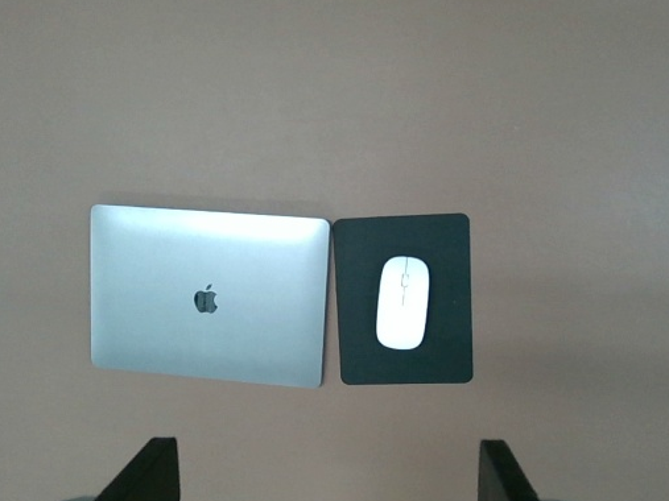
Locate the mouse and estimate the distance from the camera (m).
x=401, y=301, 0.61 m
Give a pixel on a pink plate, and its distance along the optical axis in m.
not in the image
